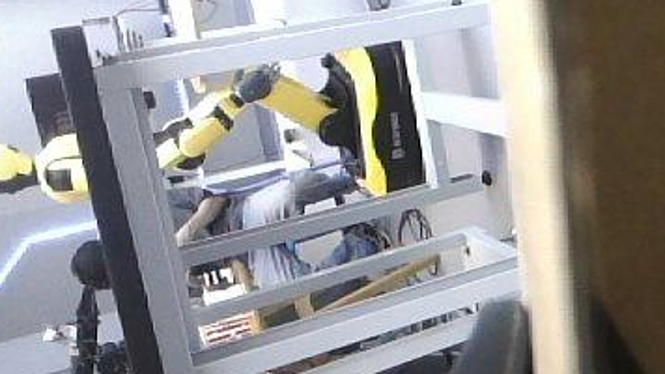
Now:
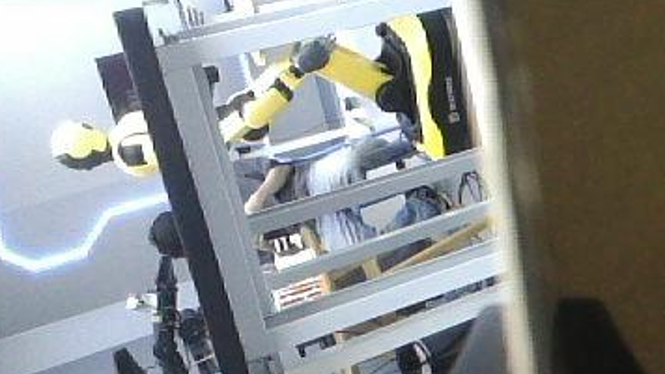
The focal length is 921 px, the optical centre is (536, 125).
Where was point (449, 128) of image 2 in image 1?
[392, 164]
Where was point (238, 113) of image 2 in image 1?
[173, 140]
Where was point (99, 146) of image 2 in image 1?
[24, 169]
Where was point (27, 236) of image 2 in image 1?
out of view
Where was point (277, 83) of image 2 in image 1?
[216, 111]
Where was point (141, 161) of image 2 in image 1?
[67, 187]
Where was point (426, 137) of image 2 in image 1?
[369, 172]
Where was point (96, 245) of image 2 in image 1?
[12, 274]
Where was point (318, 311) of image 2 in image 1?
[247, 349]
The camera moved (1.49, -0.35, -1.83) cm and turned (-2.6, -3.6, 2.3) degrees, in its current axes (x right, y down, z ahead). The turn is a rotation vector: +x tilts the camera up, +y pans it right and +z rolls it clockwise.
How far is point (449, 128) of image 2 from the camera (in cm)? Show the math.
Match in image 1: (392, 164)
Lens distortion: small
With the camera's turn undone = (392, 164) rotated by (2.6, 3.6, -2.3) degrees = (452, 127)
Disparity in x = 452 - 449 = 3 px, too small to triangulate
Estimated depth ≈ 362.3 cm
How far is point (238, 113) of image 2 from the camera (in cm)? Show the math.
Match in image 1: (173, 140)
Lens distortion: small
With the camera's turn undone = (173, 140) rotated by (2.6, 3.6, -2.3) degrees = (238, 111)
Disparity in y = 111 - 113 = -2 px, too small to triangulate
Estimated depth ≈ 358.7 cm
